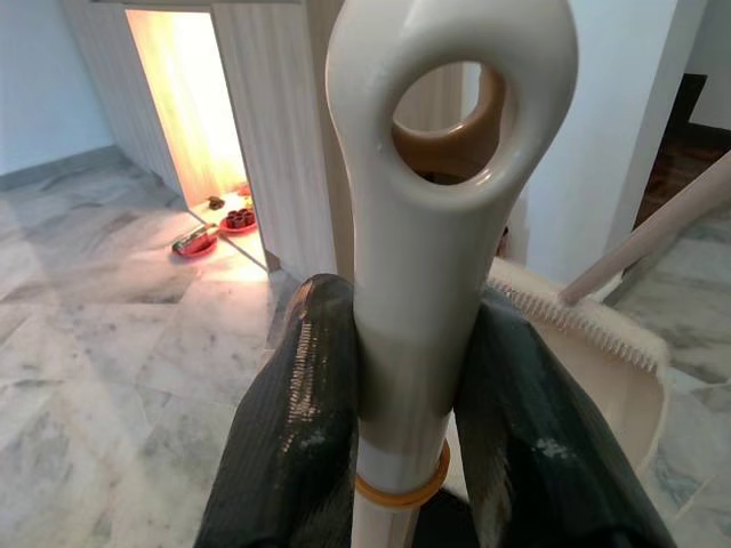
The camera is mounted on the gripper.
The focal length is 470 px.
<question>Say how far the spot at pixel (675, 81) is from the cream broom handle located at (440, 171). Answer in mm.</question>
<answer>1079 mm</answer>
<question>Say how far the spot at pixel (645, 340) is from the spot at pixel (291, 32). Answer in mm.</question>
<answer>788 mm</answer>
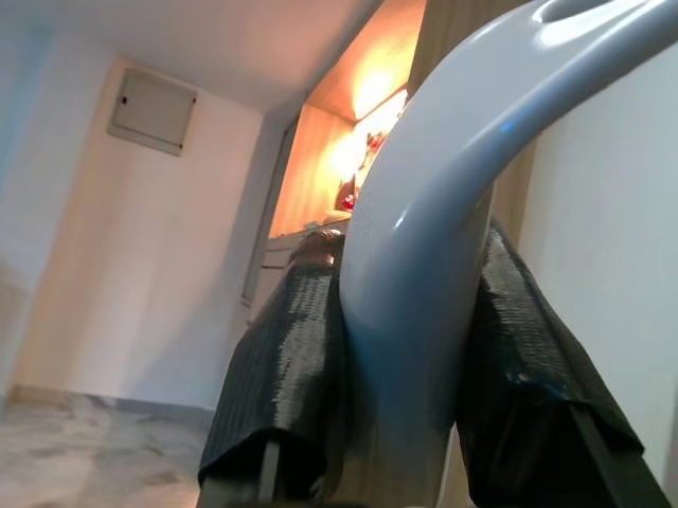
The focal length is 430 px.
<question>Say how far the spot at pixel (342, 352) is from the spot at pixel (445, 438). Answer in mm.</question>
<answer>28 mm</answer>
<question>Say how far the spot at pixel (373, 479) is from the spot at pixel (357, 260). Answer in mm.</question>
<answer>39 mm</answer>
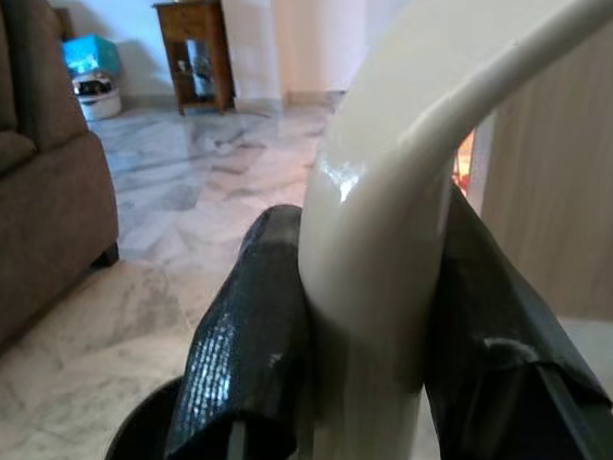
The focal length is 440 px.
<question>Say how far the spot at pixel (575, 125) is from the spot at pixel (378, 422). Answer in mm.</question>
<answer>970 mm</answer>
<question>Say how far the spot at pixel (395, 451) is from the spot at pixel (583, 132). Answer in mm.</question>
<answer>971 mm</answer>
